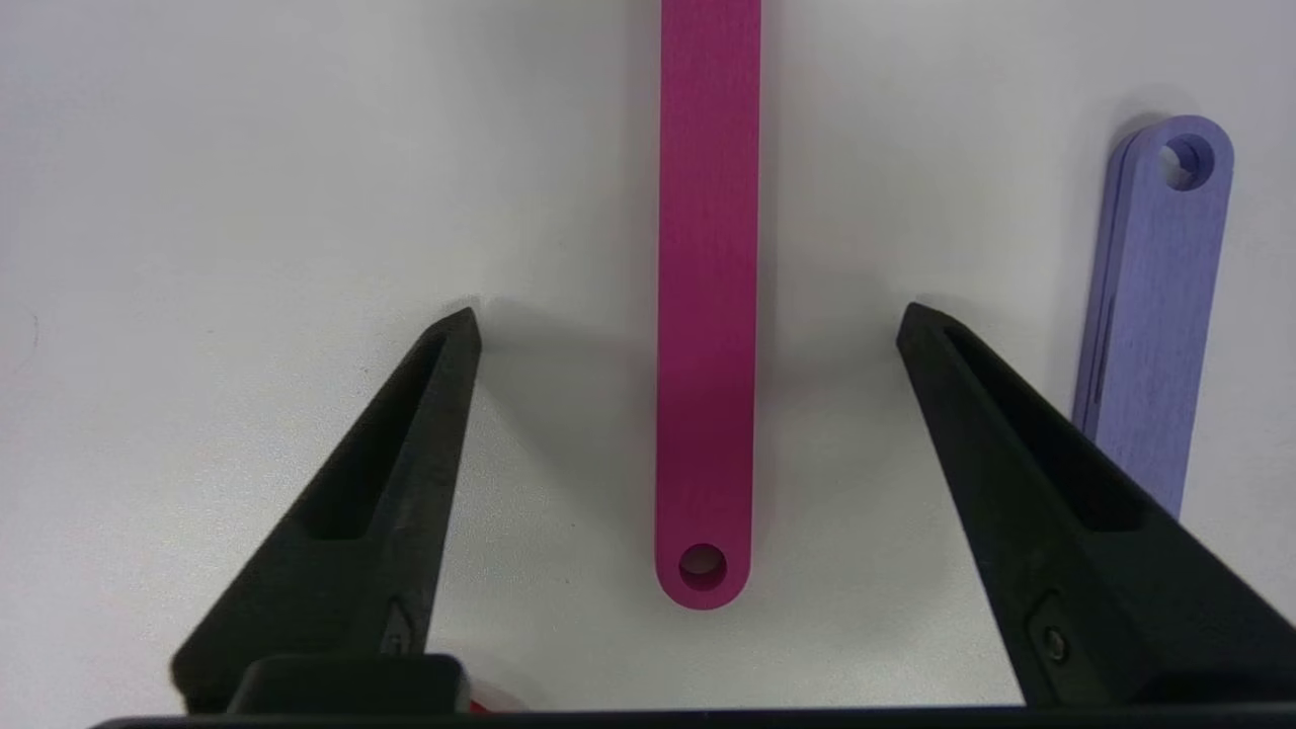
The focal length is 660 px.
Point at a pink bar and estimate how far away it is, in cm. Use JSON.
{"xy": [700, 295], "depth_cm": 11.8}
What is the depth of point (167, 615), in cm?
13.6
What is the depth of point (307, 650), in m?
0.063
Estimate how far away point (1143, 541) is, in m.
0.072
